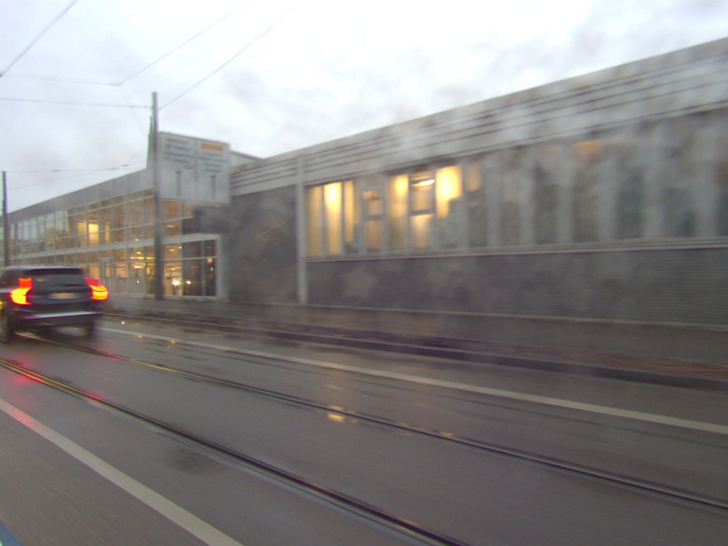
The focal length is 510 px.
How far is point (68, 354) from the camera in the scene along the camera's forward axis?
33.4 ft

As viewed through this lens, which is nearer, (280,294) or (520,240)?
(520,240)

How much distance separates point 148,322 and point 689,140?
15.9 meters

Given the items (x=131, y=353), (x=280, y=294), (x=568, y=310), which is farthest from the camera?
(x=280, y=294)

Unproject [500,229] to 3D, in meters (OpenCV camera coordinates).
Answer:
(3.76, -1.15, 13.93)

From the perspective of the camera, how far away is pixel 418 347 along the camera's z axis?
10.1m

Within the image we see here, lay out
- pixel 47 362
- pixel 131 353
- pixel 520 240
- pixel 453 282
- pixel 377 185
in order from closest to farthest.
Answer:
pixel 47 362 → pixel 131 353 → pixel 520 240 → pixel 453 282 → pixel 377 185

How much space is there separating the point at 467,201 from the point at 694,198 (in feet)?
19.0

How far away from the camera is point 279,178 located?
20923 millimetres

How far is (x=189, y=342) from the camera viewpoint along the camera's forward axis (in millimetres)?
11710

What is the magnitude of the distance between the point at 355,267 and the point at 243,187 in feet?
25.0

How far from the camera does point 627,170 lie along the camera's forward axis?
11603 mm

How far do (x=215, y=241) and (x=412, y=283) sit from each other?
38.5ft

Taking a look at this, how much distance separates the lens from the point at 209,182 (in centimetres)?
2186

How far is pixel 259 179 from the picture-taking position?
2193cm

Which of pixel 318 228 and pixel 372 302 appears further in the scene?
pixel 318 228

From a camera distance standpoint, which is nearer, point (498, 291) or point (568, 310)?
point (568, 310)

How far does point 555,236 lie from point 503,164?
243 cm

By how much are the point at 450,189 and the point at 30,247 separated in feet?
139

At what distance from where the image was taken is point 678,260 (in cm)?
1080

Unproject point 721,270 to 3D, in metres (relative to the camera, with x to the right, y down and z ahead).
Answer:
(7.42, -0.06, 10.26)

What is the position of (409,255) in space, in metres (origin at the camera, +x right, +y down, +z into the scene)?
(1.44, -0.54, 16.04)

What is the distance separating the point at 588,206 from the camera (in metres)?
12.3
